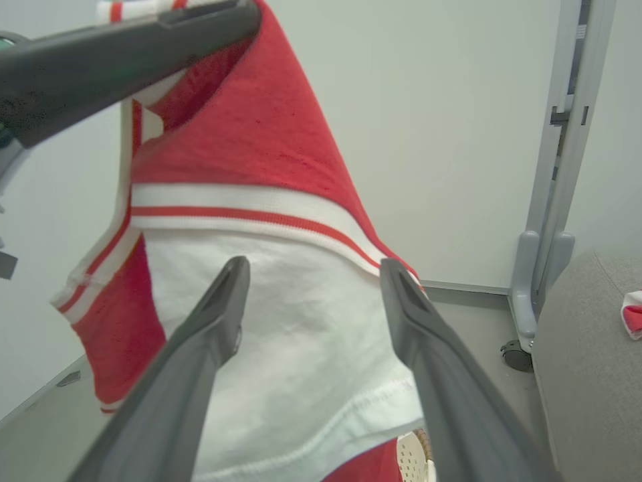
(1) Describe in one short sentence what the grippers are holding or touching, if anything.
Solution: The dark gripper at the upper left is holding up a red and white cloth garment.
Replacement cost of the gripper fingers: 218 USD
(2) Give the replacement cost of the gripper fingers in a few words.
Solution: 218 USD
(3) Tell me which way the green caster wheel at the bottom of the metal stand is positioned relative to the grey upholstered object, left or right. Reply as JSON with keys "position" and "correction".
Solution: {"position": "left", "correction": "The caster wheel is black, not green."}
(4) Tell me how far into the scene the basket seen at 412,457 sits, measured from the camera. Report lengths in inches. A rough figure will do. Format: JSON
Solution: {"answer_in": 17}
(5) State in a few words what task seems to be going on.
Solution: Handling laundry, perhaps folding a garment.
(6) Which one is closer up, the surface at 469,221 or the surface at 295,126? Format: JSON
Solution: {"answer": "surface at 295,126"}
(7) please estimate depth for the surface at 507,378
Report lengths in inches. A rough figure will do. Format: JSON
Solution: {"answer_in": 27}
